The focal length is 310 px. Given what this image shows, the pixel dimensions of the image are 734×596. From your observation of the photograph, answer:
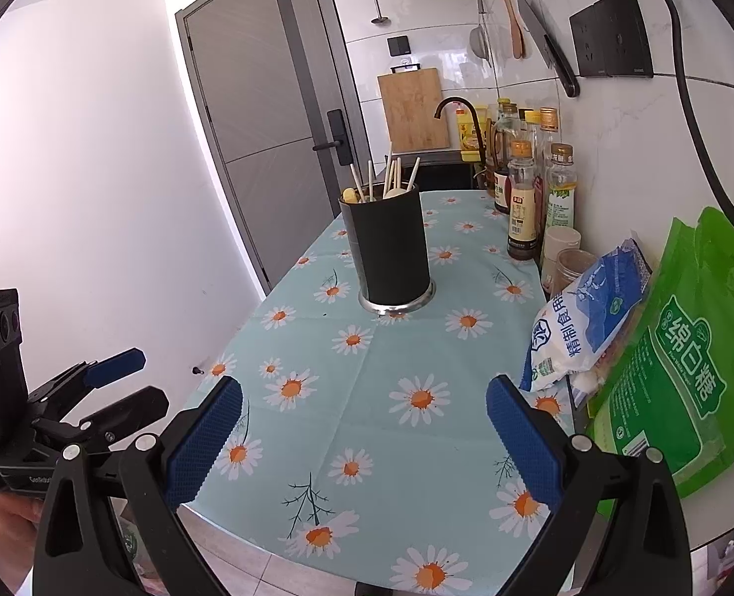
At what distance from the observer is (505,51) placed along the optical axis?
0.614 metres

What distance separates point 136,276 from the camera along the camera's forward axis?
1.173 metres

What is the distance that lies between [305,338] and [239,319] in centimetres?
165.8

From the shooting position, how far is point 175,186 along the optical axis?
4.354 feet

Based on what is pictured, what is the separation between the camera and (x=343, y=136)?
1.268 m

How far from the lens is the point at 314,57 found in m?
1.058

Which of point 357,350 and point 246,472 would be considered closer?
point 246,472

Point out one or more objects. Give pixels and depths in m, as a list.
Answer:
- utensil holder (390, 251): 0.386 m

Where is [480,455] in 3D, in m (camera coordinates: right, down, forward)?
(0.105, 0.144, 0.239)

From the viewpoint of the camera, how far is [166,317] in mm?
1354

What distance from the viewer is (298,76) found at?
1130 mm

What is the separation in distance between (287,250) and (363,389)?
62.29 inches

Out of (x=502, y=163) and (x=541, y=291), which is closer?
(x=541, y=291)

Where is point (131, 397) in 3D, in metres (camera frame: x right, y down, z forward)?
(-0.119, 0.051, 0.114)

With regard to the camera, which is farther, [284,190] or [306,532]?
[284,190]

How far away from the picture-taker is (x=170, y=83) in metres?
1.107

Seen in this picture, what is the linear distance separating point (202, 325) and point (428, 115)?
5.284 feet

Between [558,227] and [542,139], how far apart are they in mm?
150
